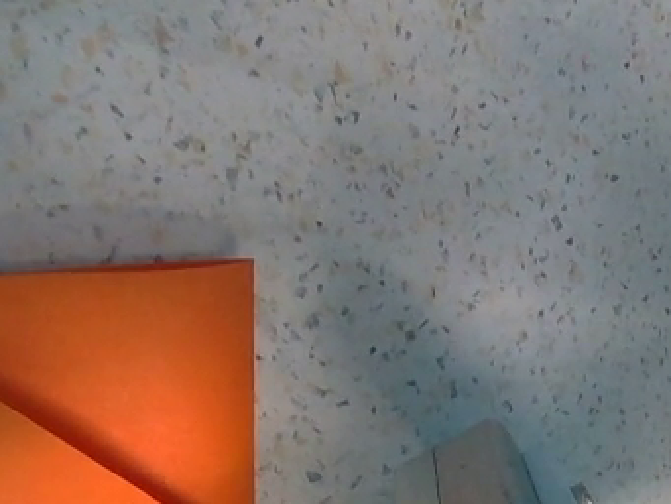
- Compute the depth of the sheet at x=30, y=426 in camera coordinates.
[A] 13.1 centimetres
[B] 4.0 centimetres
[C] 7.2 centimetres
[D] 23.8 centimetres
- [A] 13.1 centimetres
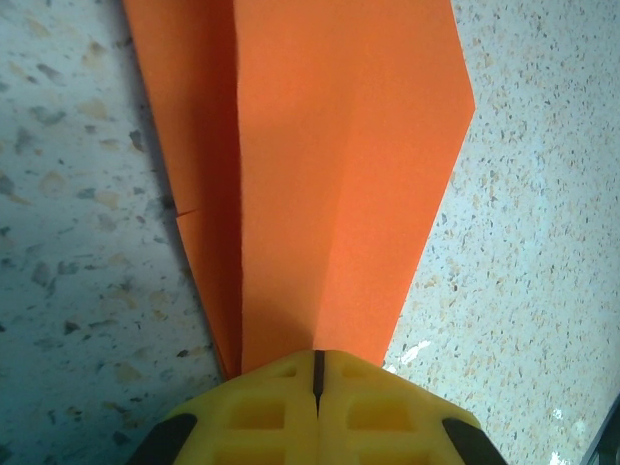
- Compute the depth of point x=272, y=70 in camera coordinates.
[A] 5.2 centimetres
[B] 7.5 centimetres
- [B] 7.5 centimetres
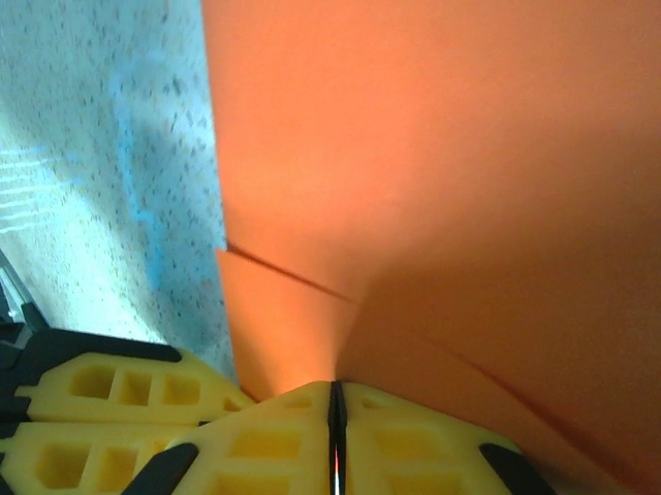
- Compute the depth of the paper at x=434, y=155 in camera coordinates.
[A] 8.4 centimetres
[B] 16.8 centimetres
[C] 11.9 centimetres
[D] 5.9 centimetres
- [D] 5.9 centimetres
